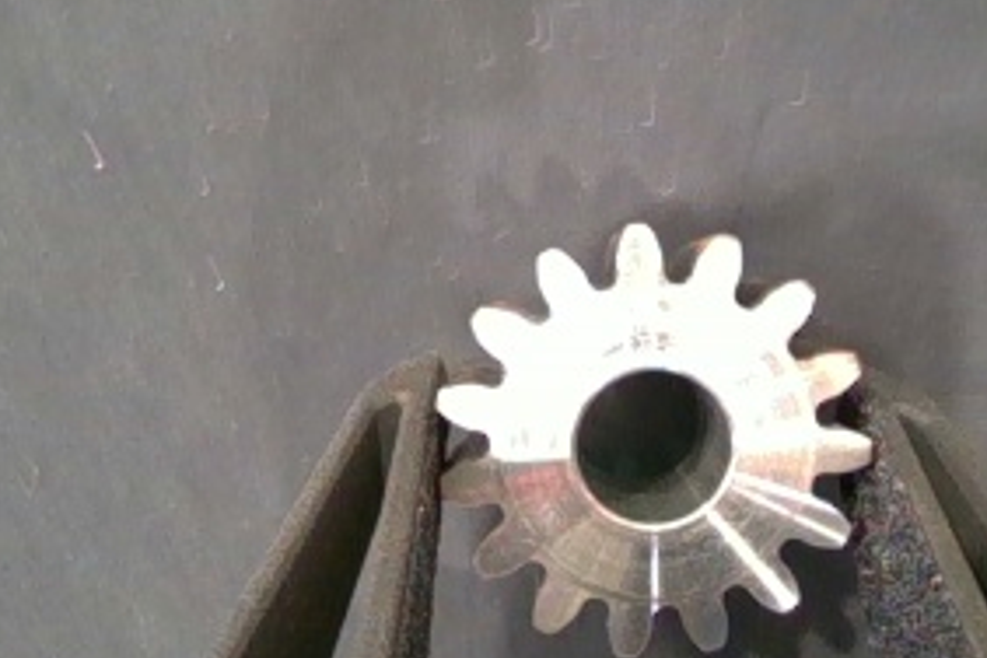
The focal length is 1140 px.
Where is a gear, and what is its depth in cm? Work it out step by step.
Pixel: (642, 516)
Endpoints: (636, 225), (670, 608)
Size in pixels = sqrt((670 - 636)^2 + (608 - 225)^2) = 385 px
True size ≈ 3.9 cm
Depth = focal length * true size / size in pixels = 1140 * 3.9 / 385 = 11.5 cm
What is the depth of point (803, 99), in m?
0.14
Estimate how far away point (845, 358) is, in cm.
11.9
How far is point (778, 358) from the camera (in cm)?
11.3
